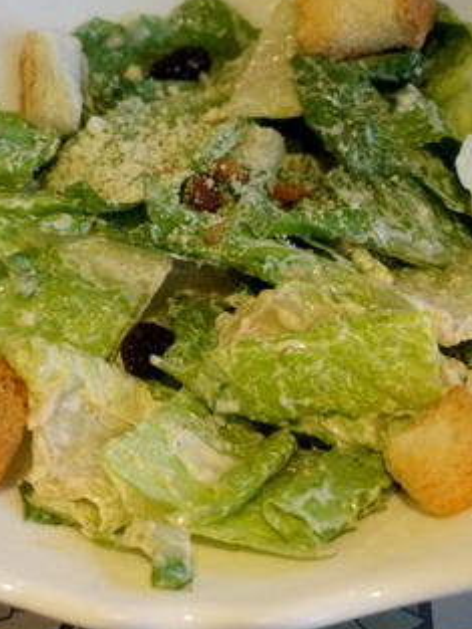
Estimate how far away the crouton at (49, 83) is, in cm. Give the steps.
Edge pixels: (56, 31), (49, 130)
True size ≈ 2.4 cm
Size in the image = √((56 − 49)² + (130 − 31)²) = 99 px
Focal length ≈ 1280 px
Depth = focal length × true size ÷ size in the image = 1280 × 2.4 ÷ 99 = 31.0 cm
